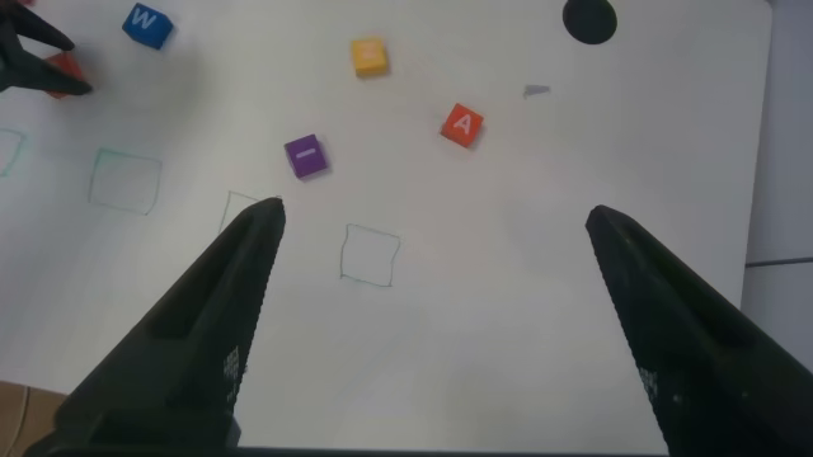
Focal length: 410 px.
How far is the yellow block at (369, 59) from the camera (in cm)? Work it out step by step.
Actual size: about 3.4 cm
Opposite edges: (366, 38), (372, 74)
Size in the image = sqrt((372 - 366)^2 + (74 - 38)^2) = 36 px
Depth = focal length * actual size / size in the image = 410 * 3.4 / 36 = 38.7 cm
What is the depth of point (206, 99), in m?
0.383
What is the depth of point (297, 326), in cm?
36.2
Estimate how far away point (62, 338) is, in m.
0.345
